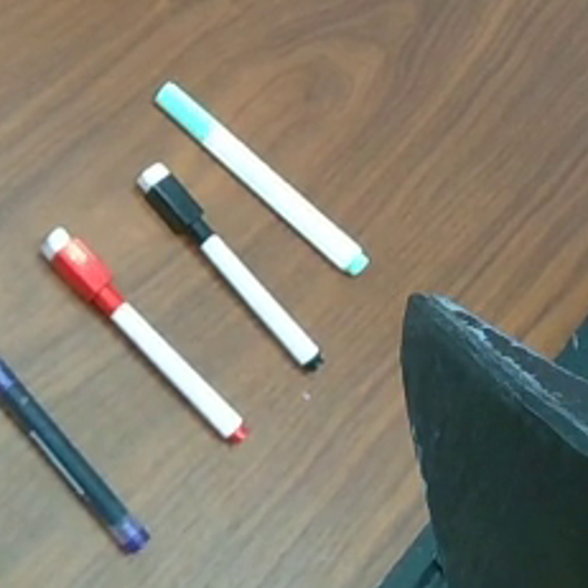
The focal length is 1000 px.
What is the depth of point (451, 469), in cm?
11.3
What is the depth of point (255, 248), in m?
0.44
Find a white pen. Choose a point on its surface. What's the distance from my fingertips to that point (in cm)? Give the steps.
Where the fingertips would meet: at (108, 314), depth ≈ 14.8 cm
White pen: at (166, 194), depth ≈ 43.1 cm
Forward = object depth - fingertip depth = 43.1 - 14.8 = 28.3 cm
Right of the fingertips ≈ 0.9 cm
Down from the fingertips ≈ -0.5 cm
Total distance = √(forward² + right² + down²) = √(28.3² + 0.9² + (-0.5)²) = 28.3 cm
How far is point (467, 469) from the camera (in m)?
0.11
